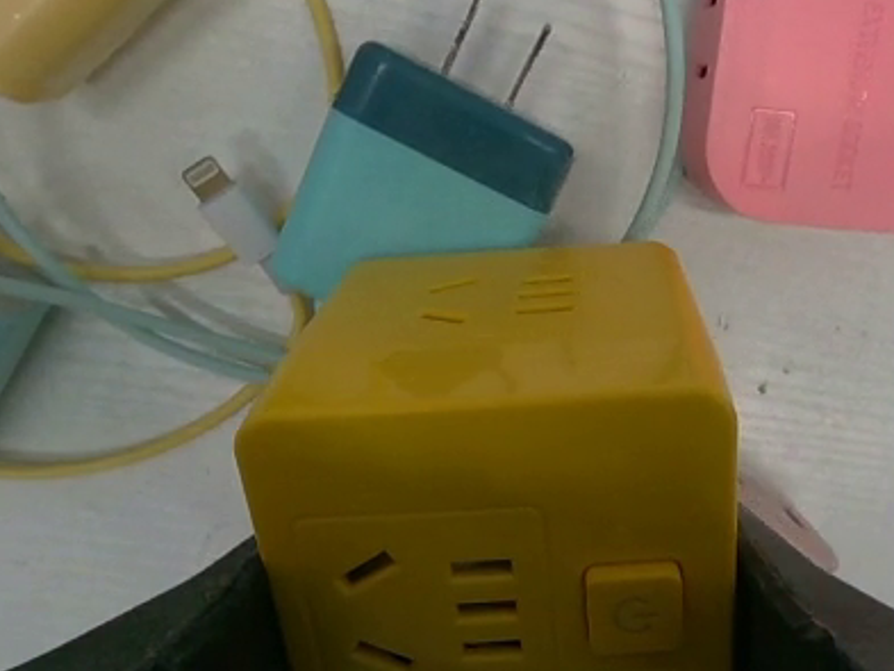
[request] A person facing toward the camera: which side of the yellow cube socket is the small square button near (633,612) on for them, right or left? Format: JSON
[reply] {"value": "left"}
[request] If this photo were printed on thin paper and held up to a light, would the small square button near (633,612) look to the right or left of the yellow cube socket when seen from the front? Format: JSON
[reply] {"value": "right"}
